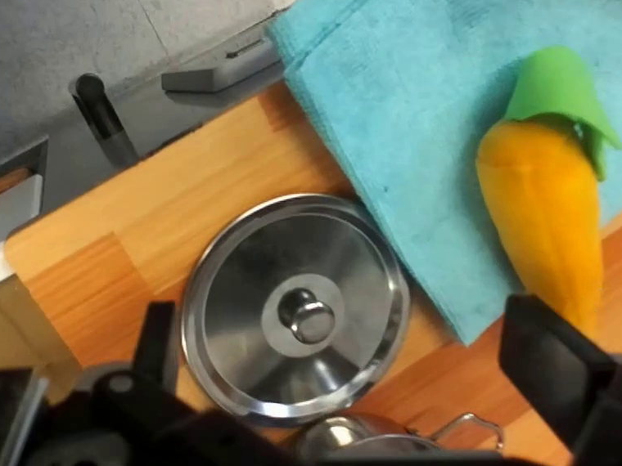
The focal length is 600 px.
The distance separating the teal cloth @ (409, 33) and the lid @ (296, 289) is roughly 10.2 centimetres.
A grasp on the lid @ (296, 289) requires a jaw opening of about 9.3 centimetres.
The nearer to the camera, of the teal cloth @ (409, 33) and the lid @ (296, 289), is the teal cloth.
